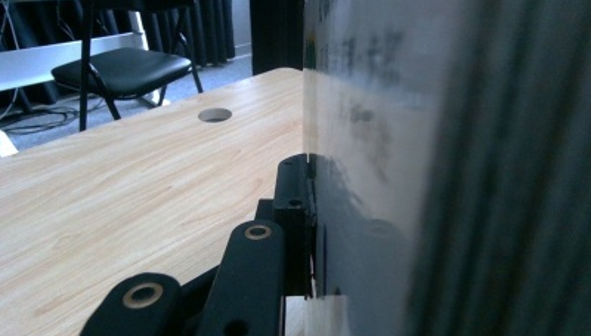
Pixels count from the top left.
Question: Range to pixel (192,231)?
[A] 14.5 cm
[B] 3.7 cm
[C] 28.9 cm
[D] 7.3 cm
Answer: [C]

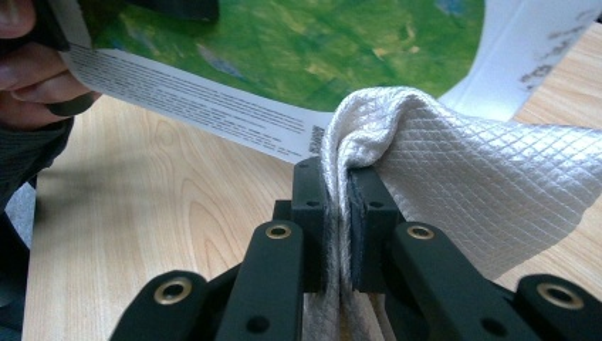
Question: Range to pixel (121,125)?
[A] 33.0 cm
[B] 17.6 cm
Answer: [A]

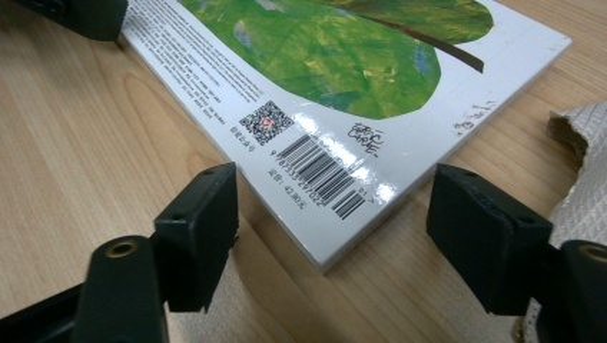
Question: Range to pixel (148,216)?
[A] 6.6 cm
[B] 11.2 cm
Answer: [B]

